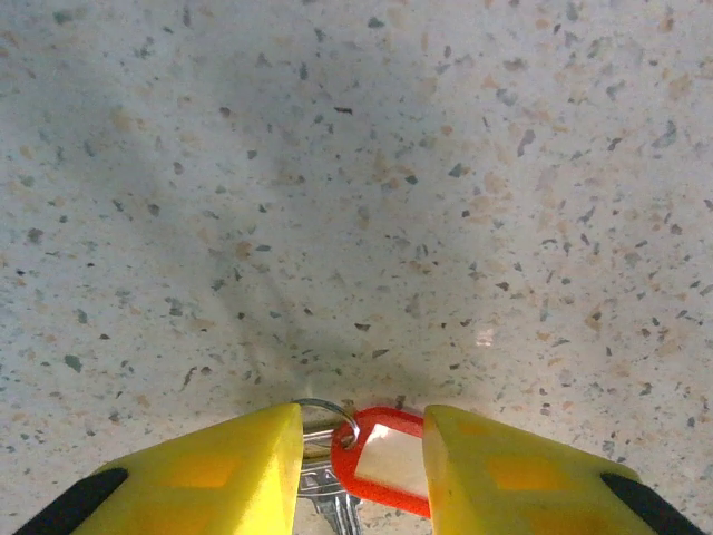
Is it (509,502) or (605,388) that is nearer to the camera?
(509,502)

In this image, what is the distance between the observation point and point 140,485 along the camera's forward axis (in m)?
0.060

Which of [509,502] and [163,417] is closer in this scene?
[509,502]

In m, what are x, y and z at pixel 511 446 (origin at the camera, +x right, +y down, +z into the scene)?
(0.025, 0.029, 0.071)

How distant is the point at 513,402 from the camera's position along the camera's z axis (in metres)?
0.102

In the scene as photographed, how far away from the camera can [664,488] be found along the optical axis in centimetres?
11.4

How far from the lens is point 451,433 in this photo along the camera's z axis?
0.075 m

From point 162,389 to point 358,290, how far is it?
0.050m

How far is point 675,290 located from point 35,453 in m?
0.151

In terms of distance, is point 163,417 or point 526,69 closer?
point 526,69

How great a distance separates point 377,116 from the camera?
7.9cm

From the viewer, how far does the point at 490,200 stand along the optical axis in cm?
8.5

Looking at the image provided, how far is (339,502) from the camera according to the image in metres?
0.109

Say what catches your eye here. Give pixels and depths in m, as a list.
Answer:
- loose red key [384, 463]: 0.102 m

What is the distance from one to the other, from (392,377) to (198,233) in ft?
0.170

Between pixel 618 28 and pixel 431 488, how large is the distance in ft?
0.301

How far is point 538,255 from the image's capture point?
8.9cm

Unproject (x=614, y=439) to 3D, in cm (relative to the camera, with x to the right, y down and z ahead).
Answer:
(6.4, 4.3, 10.7)
